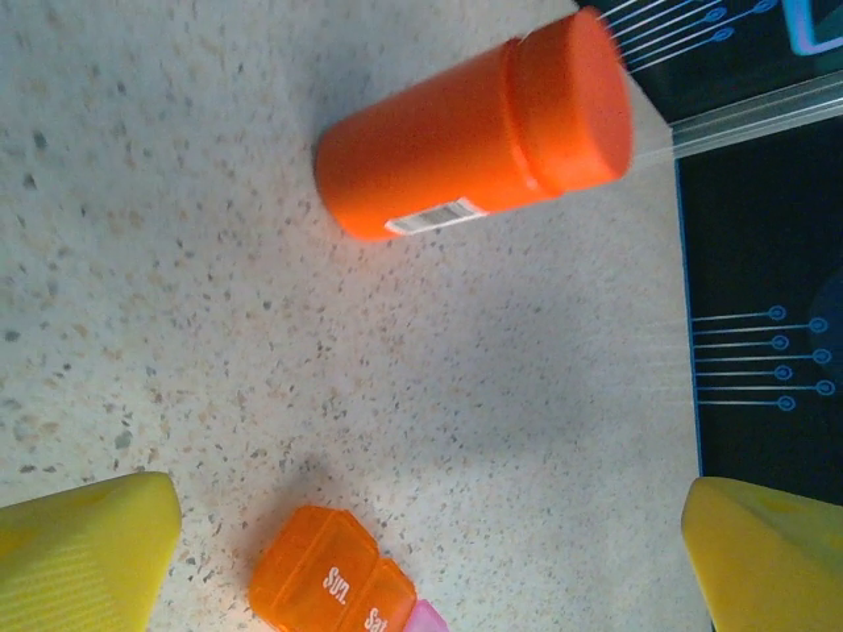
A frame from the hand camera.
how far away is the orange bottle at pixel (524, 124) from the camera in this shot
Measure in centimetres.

14.7cm.

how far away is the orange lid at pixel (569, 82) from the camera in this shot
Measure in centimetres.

13.7cm.

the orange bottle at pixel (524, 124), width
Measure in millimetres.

48mm.

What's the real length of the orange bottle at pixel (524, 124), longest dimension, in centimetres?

11.5cm.

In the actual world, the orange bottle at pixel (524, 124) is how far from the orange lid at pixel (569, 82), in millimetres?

16mm.

